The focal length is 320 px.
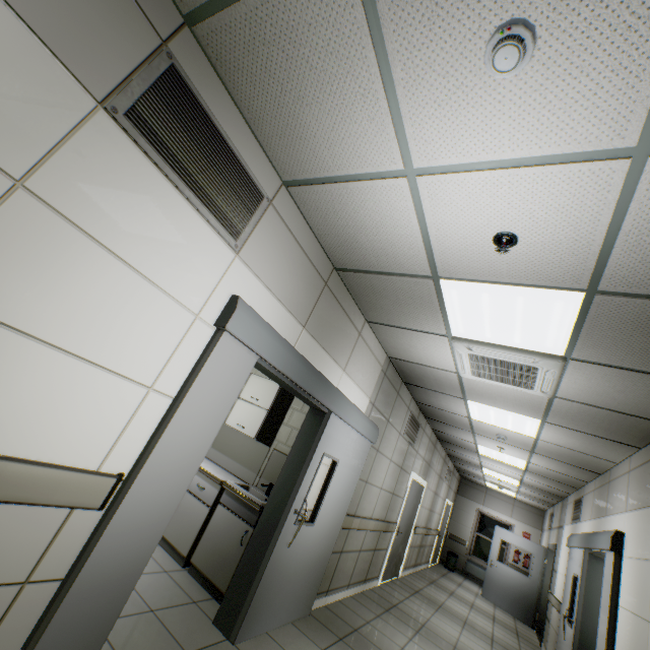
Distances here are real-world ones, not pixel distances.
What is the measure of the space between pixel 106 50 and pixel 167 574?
4.29 metres

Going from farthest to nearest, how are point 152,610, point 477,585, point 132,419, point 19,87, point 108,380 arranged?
point 477,585
point 152,610
point 132,419
point 108,380
point 19,87

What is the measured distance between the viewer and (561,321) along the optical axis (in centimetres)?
248

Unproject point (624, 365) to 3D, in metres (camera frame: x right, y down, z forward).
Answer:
(2.41, 0.32, 2.62)

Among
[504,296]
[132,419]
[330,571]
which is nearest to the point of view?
[132,419]

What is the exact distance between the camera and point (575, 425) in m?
4.06

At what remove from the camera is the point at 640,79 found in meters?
1.17

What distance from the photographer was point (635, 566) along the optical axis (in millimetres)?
3400

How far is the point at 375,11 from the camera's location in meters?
1.32

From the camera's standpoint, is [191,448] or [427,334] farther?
[427,334]

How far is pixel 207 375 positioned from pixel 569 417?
4242 mm

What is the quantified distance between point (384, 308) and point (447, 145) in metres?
1.96

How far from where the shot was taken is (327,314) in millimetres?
3264

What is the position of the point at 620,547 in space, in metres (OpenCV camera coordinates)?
(3.45, 2.61, 3.80)

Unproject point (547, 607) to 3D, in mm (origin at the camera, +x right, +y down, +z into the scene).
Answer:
(5270, 6687, 7684)

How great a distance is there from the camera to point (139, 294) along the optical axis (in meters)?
1.74

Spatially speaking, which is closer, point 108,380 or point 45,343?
point 45,343

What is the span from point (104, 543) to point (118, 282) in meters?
1.38

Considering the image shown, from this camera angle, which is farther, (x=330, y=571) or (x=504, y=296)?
(x=330, y=571)

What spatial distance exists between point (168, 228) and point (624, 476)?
6.00 meters

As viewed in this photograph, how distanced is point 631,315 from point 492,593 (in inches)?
454

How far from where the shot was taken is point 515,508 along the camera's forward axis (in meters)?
12.6

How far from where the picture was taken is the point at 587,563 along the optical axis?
16.8ft
